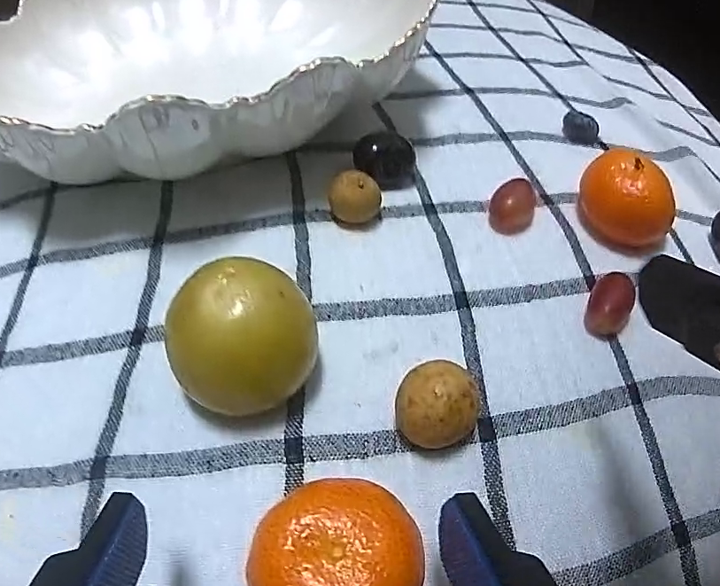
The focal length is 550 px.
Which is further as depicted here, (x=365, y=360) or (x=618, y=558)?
(x=365, y=360)

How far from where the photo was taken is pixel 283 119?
208 mm

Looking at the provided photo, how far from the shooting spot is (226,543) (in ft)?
0.464

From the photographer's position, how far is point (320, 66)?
18.9 centimetres

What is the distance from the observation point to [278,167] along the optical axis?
26.0 centimetres

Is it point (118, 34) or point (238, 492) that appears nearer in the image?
point (238, 492)

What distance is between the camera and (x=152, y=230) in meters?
0.230

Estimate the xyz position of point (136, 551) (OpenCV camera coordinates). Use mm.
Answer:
(-47, 55, 99)

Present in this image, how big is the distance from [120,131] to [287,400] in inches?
4.51

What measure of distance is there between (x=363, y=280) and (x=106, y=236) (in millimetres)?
118

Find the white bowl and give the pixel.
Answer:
(51, 129)

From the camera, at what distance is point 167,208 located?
24.0 centimetres

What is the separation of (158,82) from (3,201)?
124 millimetres

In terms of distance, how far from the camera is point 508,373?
18.5cm

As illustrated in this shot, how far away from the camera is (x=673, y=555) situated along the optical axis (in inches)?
5.49

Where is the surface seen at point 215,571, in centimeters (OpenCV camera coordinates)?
(-4.0, 7.8, 13.6)

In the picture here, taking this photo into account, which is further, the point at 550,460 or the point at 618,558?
the point at 550,460

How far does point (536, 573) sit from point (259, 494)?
0.093 meters
